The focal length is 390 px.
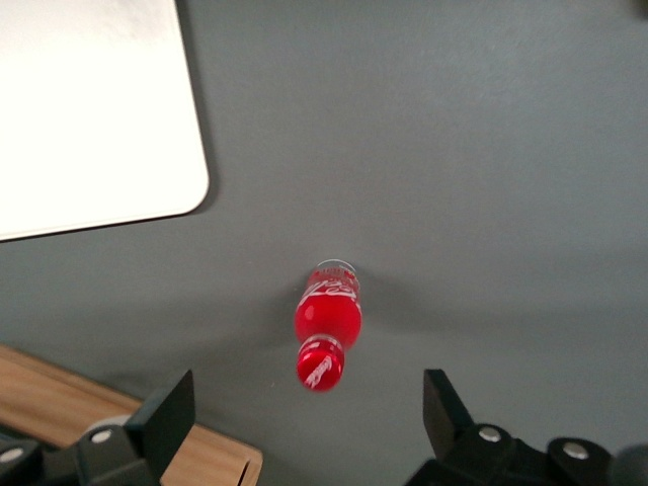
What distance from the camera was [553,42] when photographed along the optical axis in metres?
0.359

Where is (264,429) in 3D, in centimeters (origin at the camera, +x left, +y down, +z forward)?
(7.1, 20.7, 43.2)

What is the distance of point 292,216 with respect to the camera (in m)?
0.394

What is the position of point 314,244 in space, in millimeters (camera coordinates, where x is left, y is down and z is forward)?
(14, 1, 397)

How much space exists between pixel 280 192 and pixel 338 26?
165mm

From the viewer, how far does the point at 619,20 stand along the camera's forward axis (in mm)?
355

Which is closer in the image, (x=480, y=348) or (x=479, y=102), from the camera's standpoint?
(x=479, y=102)

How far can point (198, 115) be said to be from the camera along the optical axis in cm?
38.1

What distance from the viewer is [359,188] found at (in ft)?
1.270

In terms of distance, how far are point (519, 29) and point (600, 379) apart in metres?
0.365

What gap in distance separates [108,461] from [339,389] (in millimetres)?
360

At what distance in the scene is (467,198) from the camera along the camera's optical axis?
386 millimetres

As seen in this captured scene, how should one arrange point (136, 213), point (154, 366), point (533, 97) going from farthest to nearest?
1. point (154, 366)
2. point (136, 213)
3. point (533, 97)

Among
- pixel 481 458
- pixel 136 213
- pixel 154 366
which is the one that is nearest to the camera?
pixel 481 458

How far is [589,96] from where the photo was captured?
14.43 inches

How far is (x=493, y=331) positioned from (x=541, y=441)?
0.464 ft

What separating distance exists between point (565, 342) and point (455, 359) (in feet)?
0.382

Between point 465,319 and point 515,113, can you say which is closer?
point 515,113

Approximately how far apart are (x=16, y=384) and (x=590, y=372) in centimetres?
59.6

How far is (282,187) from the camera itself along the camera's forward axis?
1.278ft

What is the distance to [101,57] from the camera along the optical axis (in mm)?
373

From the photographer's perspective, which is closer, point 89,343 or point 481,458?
point 481,458

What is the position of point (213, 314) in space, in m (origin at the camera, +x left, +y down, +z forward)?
(0.122, 0.075, 0.412)
